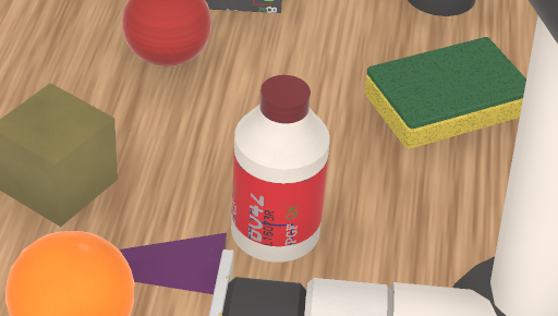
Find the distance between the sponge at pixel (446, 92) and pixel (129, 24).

Approx. 23.7 centimeters

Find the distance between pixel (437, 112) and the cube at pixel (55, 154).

Approx. 27.3 centimeters

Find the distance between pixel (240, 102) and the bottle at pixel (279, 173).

Approx. 17.7 centimeters

